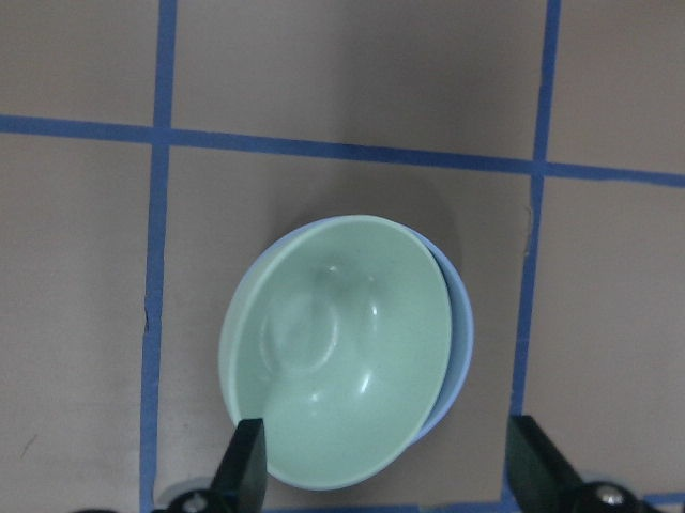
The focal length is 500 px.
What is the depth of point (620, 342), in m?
0.355
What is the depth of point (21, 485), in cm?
29.8
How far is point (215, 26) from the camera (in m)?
0.293
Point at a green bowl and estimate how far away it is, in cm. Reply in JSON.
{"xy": [334, 344], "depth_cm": 31.3}
